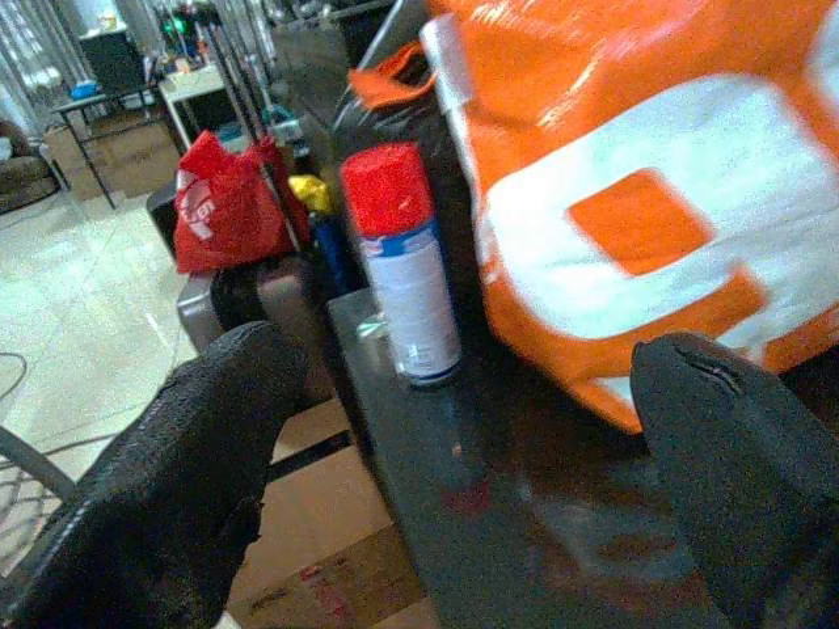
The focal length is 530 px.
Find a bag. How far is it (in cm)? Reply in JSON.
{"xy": [231, 223], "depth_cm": 95.6}
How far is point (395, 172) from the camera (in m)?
0.402
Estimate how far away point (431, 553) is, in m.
0.357
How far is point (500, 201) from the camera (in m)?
0.334
